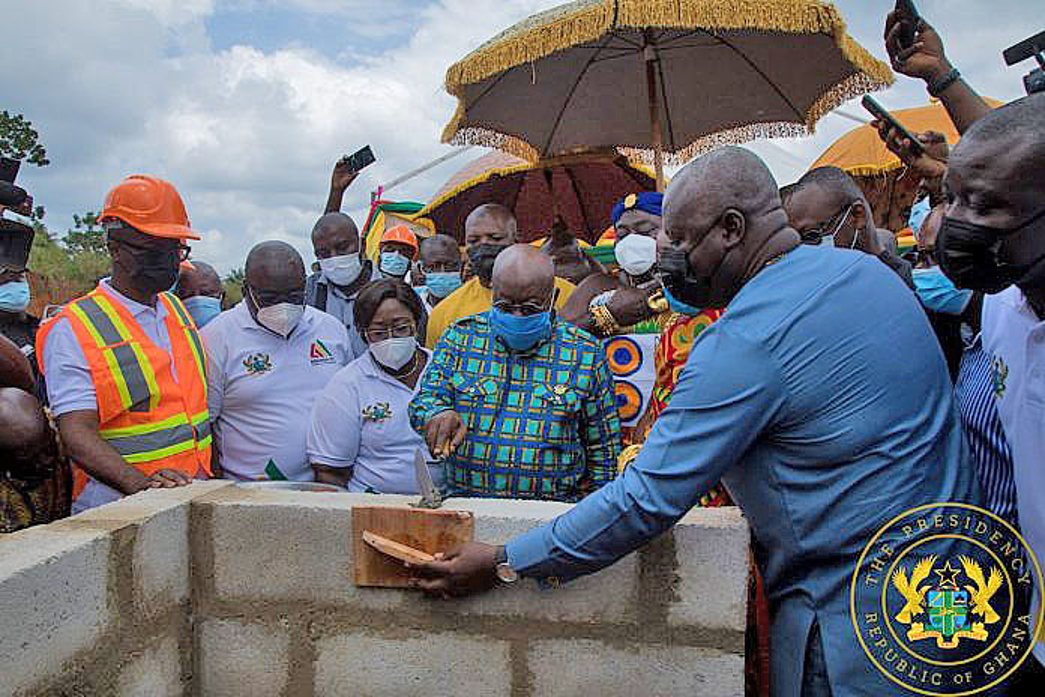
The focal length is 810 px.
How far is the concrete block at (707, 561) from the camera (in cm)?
211.5
